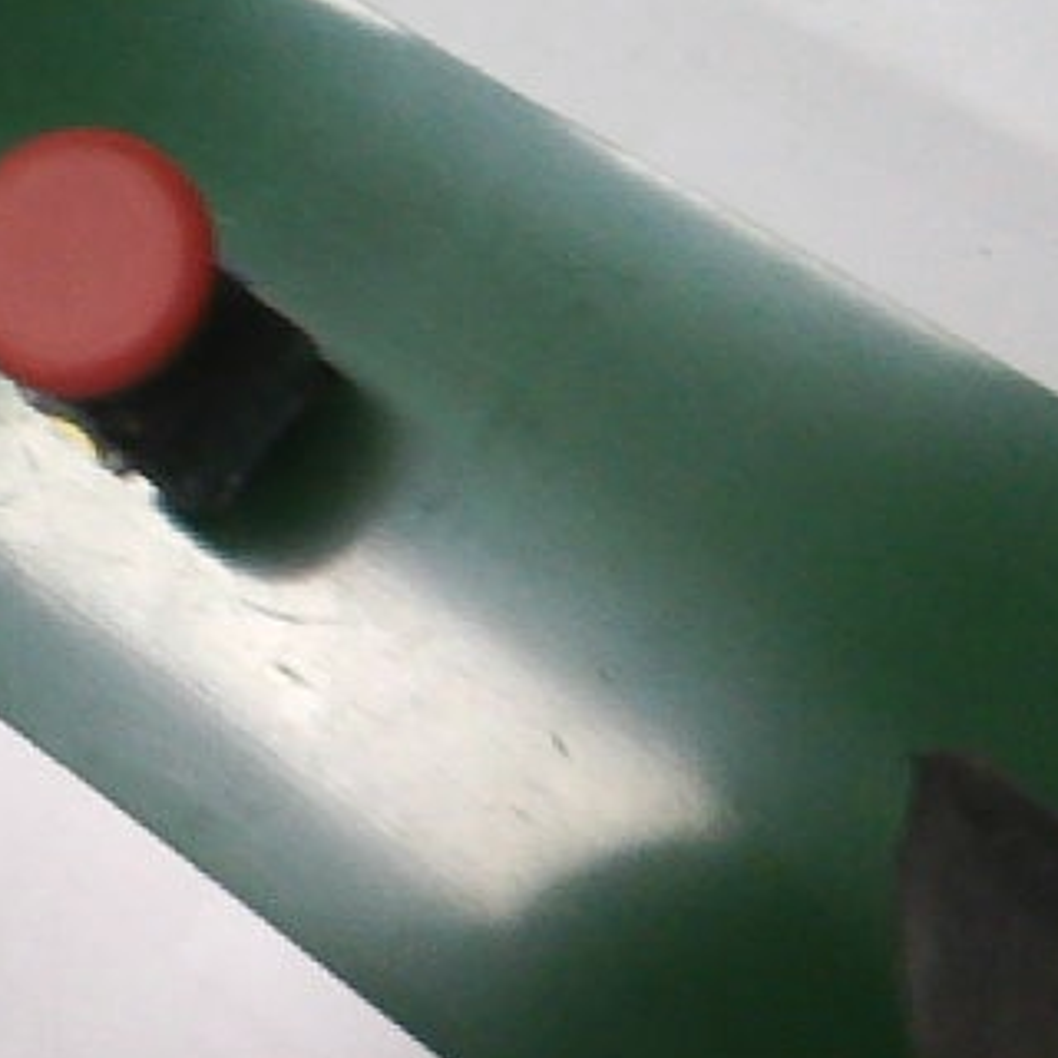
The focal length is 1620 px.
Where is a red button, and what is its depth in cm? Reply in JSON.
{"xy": [84, 276], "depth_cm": 22.5}
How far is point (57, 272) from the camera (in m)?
0.225
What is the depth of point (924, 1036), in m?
0.114
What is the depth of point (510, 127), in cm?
29.9
